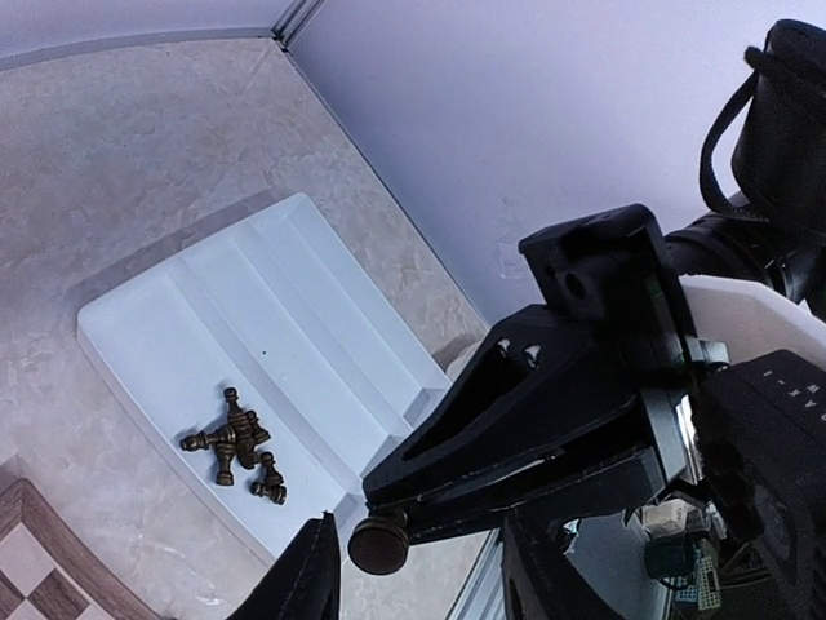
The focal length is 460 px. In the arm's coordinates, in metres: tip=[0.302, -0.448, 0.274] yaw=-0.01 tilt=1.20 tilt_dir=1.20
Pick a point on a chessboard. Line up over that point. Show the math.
Chessboard: pixel (56, 562)
Spot straight below the gripper: (377, 541)
Error right in the picture ≈ -0.075 m
Error up in the picture ≈ -0.028 m
Picture right, in the arm's axes = (cos(yaw), sin(yaw)) = (cos(-0.01), sin(-0.01)) = (1.000, -0.010)
Picture up, in the arm's axes = (-sin(yaw), cos(yaw)) = (0.010, 1.000)
Move = error right × picture right + error up × picture up = -0.075 × (1.000, -0.010) + (-0.028) × (0.010, 1.000) = (-0.075, -0.027) m
Target = tip + move = (0.302, -0.448) + (-0.075, -0.027) = (0.227, -0.475) m
Length of the move = √((-0.075)² + (-0.027)²) = 0.080 m
Already lined up (within 0.02 m)? 0.080 ≥ 0.02, so no
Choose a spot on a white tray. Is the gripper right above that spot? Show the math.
White tray: pixel (265, 310)
Spot straight below the gripper: (377, 541)
Error right in the picture ≈ 0.049 m (measured in the arm's xy plane; from this camera angle, the point appears left of the landing spot)
Error up in the picture ≈ 0.219 m
Picture right, in the arm's axes = (cos(yaw), sin(yaw)) = (cos(-0.01), sin(-0.01)) = (1.000, -0.010)
Picture up, in the arm's axes = (-sin(yaw), cos(yaw)) = (0.010, 1.000)
Move = error right × picture right + error up × picture up = 0.049 × (1.000, -0.010) + 0.219 × (0.010, 1.000) = (0.051, 0.219) m
Target = tip + move = (0.302, -0.448) + (0.051, 0.219) = (0.353, -0.229) m
Length of the move = √(0.051² + 0.219²) = 0.225 m
Lined up (within 0.02 m)? 0.225 ≥ 0.02, so no
